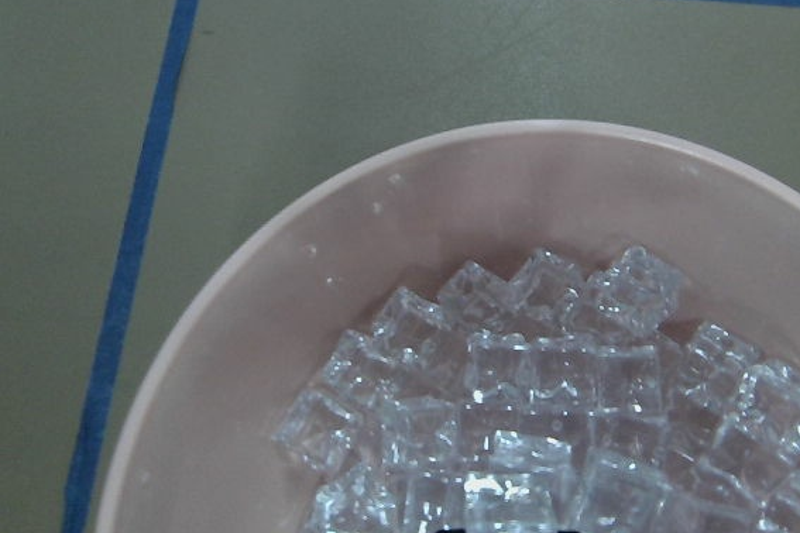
**Set the gripper width for the ice near [318, 430]: how wide is it? [cm]**
2

